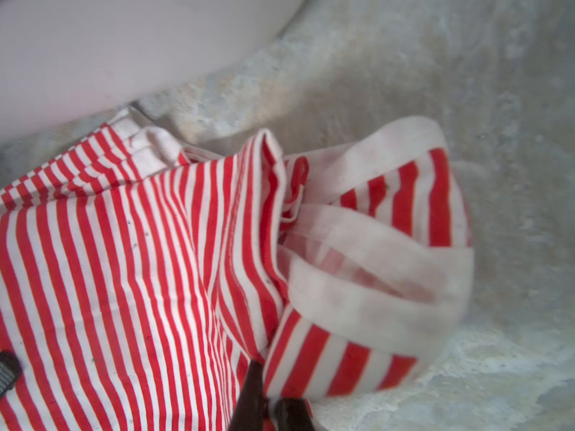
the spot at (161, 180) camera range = 12.8 cm
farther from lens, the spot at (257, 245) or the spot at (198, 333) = the spot at (198, 333)
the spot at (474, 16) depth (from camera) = 10.0 cm
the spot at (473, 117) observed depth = 10.4 cm
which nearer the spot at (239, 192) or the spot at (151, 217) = the spot at (239, 192)
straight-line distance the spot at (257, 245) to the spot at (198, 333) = 8.6 cm
